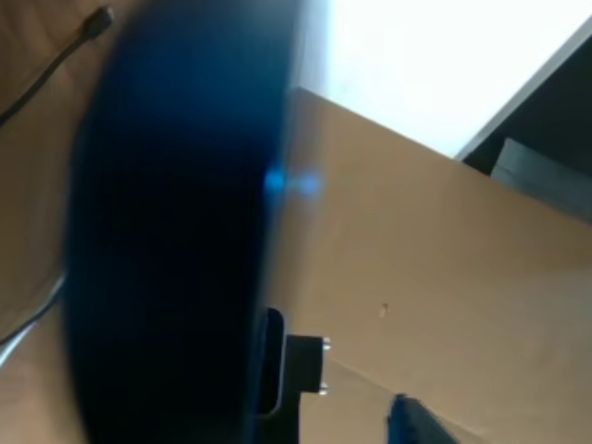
Quick one: depth of the point at (38, 198) (meters)? No need to be exact.
0.46 m
I need to know which is nearer the camera, the point at (36, 26) or the point at (587, 174).
the point at (36, 26)
Now determine: the point at (48, 443) or the point at (572, 170), which is farther from the camera?
the point at (572, 170)
For this image, determine the depth of the point at (270, 431). (in meters) No need to be exact.
0.20 m
the depth at the point at (553, 244) (meters)? No need to be exact.
0.96 m
How far do you reckon the point at (587, 174) is from the point at (553, 244) (meters)? No need to be exact.
0.17 m
